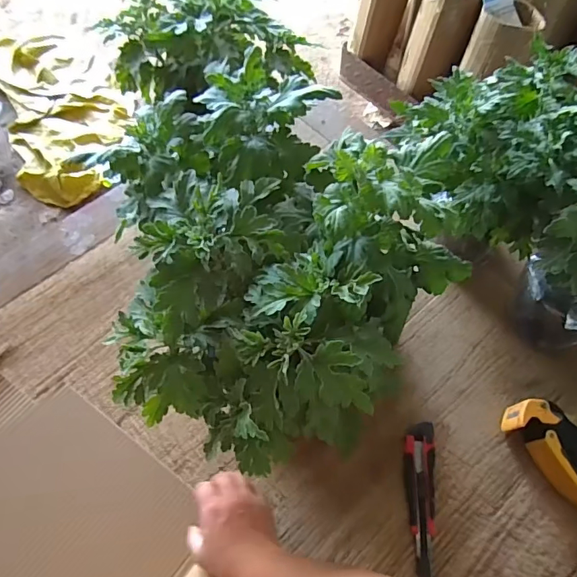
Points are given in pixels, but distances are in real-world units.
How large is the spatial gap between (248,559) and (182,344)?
0.208 m

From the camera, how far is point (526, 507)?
0.561 metres

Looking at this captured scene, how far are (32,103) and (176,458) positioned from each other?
5.170ft

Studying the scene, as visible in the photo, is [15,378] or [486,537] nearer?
[486,537]

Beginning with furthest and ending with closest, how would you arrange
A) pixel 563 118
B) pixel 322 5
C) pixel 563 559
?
pixel 322 5
pixel 563 559
pixel 563 118

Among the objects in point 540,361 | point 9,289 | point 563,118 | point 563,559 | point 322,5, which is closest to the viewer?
point 563,118

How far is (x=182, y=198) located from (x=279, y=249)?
10.7 centimetres

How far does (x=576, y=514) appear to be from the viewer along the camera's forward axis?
563mm

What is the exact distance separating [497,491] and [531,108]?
491 millimetres

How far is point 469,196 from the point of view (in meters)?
0.501

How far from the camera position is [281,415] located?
0.384 m

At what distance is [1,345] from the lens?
2.338ft

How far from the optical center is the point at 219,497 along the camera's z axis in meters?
0.483

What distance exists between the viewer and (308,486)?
1.961 feet

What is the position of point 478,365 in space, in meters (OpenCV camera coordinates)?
(0.288, 0.118, 0.663)

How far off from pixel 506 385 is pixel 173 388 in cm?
49.1

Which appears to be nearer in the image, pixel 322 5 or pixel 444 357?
pixel 444 357

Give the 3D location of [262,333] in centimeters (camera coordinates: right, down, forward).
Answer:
(-2.0, 4.0, 39.1)

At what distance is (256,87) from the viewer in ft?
1.592

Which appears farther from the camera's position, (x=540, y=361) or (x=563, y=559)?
(x=540, y=361)

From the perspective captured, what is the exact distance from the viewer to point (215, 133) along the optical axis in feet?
1.561

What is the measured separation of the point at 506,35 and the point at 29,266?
3.128 feet

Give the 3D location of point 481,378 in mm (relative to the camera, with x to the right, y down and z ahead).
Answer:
(289, 135, 654)
